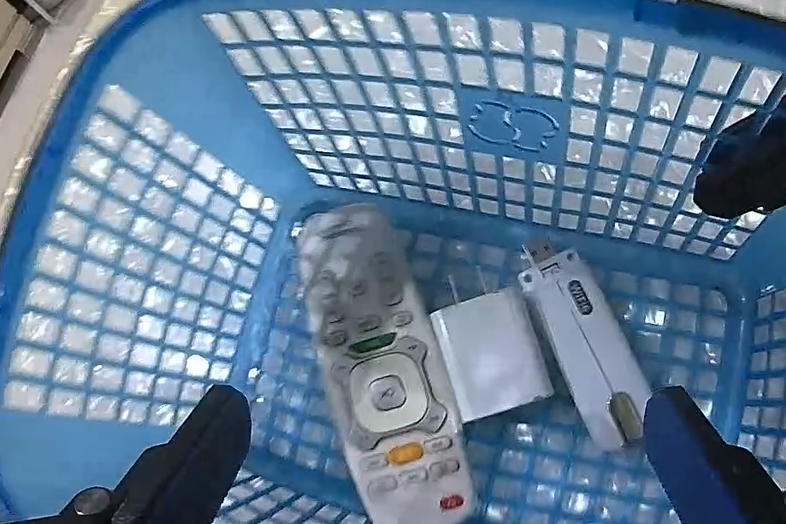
dist the white USB stick at pixel (582, 348) to the white plug-in charger at pixel (488, 361) (millimetres)? Just the number. 38
open gripper how much for the white plug-in charger (millimetres)? Just the number. 36
I'm wondering whether the white USB stick is less wide than 10 mm. No.
the depth at the grey-white remote control (millimetres)? Just the number. 193
Which is further into the scene, the blue basket or the white plug-in charger? white plug-in charger
